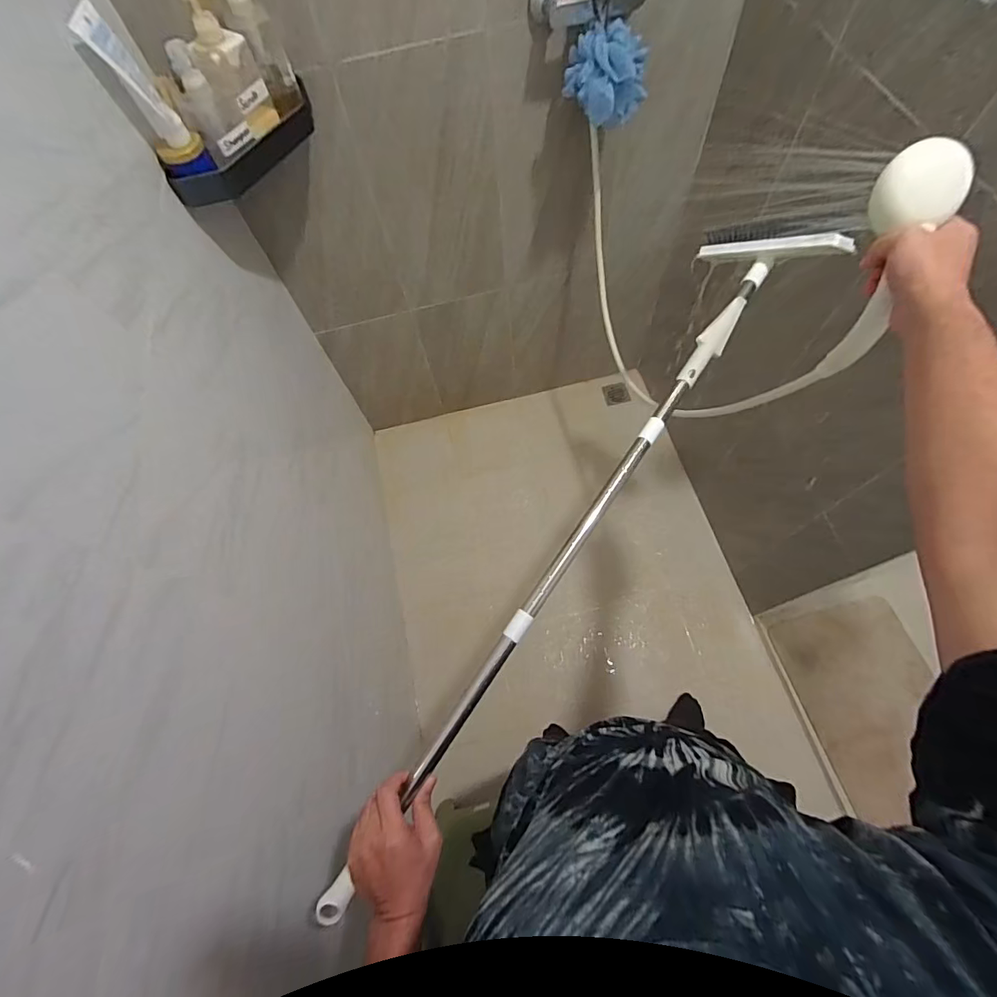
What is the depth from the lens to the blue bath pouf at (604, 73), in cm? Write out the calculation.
Edge pixels: (604, 22), (604, 128)
Real span parallel to the image plane: about 19.4 cm
Apparent span = 128 - 22 = 106 px
Focal length: about 470 px
Depth = focal length * real span / apparent span = 470 * 19.4 / 106 = 86.0 cm
